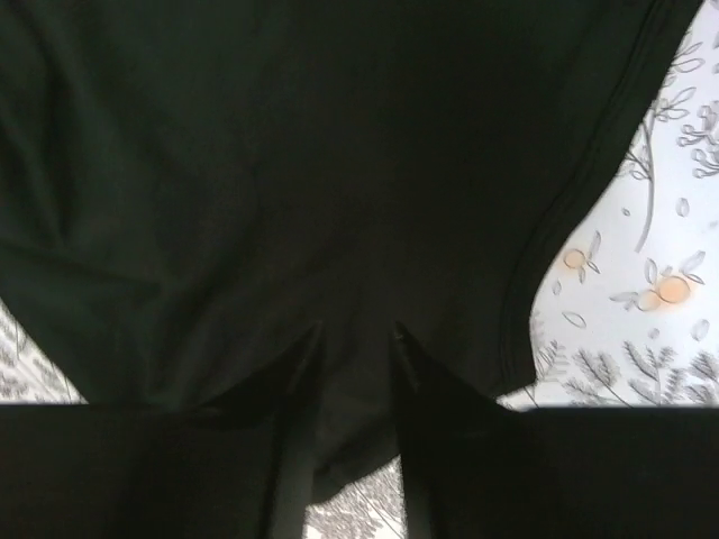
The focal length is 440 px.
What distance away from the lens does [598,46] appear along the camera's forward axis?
14.6 centimetres

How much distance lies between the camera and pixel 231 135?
0.177 meters

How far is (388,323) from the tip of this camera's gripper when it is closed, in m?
0.058

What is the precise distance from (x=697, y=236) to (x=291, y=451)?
0.175m

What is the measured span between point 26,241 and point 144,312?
0.203 feet

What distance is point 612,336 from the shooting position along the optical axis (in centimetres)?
19.3

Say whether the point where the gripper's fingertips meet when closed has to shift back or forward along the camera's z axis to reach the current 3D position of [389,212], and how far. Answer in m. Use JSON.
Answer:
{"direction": "forward", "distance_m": 0.031}

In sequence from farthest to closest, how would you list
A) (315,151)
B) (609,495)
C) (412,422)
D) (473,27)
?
(315,151) > (473,27) > (412,422) > (609,495)

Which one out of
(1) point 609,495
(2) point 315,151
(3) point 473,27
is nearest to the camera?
(1) point 609,495

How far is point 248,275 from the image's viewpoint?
0.202 m

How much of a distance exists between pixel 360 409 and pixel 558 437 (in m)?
0.202

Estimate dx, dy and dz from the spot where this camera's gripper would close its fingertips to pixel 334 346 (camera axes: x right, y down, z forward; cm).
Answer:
(-1.1, 1.5, 6.3)

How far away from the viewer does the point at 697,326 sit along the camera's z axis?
18.5cm

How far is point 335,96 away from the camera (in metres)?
0.163

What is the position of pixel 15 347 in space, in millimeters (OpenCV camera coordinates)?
(-202, 43, 256)

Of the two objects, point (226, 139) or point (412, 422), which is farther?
point (226, 139)

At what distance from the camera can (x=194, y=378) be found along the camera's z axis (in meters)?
0.225

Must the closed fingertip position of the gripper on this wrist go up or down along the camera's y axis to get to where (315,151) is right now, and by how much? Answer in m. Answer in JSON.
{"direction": "up", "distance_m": 0.067}

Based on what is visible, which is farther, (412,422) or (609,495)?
(412,422)

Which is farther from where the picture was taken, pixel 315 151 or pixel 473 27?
pixel 315 151

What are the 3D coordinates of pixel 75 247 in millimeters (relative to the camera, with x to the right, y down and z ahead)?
(-132, -12, 203)

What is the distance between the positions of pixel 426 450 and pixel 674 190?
15.7cm

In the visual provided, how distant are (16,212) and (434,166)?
18.3 cm

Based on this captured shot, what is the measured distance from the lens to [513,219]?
0.176 metres

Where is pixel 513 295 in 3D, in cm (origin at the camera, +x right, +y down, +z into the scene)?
(6.7, 0.9, 19.1)

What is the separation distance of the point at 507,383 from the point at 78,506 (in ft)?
0.675

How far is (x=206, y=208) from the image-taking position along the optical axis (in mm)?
189
